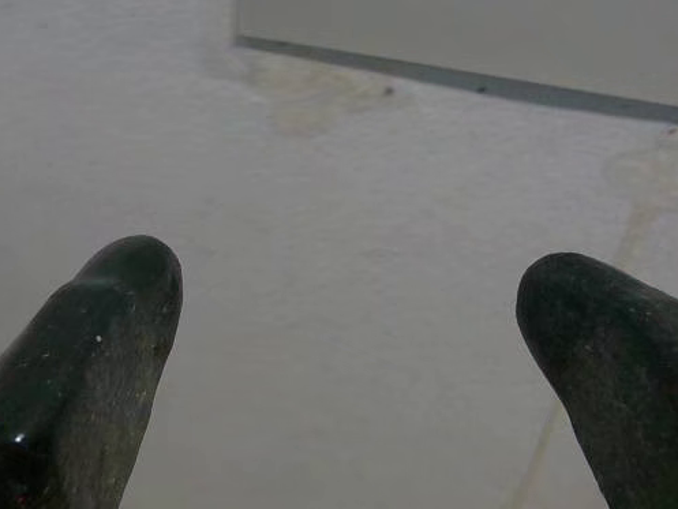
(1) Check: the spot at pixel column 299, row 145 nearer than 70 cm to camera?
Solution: Yes.
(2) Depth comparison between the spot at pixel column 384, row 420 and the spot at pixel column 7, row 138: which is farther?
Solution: The spot at pixel column 384, row 420.
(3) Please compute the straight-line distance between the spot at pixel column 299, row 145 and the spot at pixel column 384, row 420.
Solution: About 24.8 cm.
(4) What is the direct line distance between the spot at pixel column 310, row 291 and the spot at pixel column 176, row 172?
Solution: About 12.6 cm.
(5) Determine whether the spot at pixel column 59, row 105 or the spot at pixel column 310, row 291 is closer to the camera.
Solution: The spot at pixel column 59, row 105.
